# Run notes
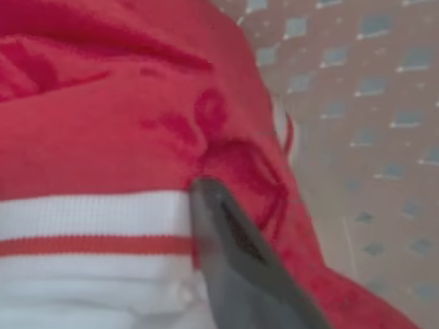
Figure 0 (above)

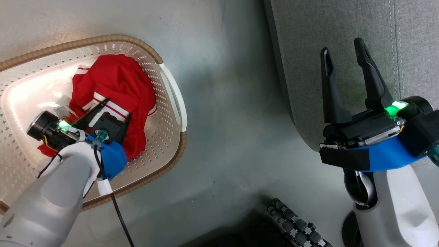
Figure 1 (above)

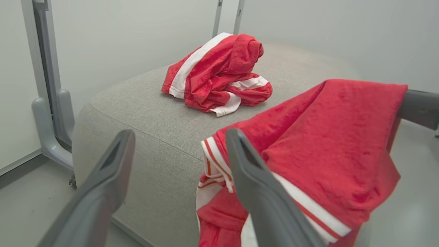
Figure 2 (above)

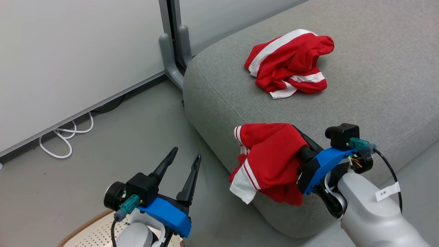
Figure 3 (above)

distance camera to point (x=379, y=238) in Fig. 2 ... 0.744 m
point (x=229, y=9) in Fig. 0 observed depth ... 0.138 m
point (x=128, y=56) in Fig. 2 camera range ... 0.911 m
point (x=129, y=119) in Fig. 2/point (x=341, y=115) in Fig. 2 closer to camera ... point (x=341, y=115) in Fig. 2
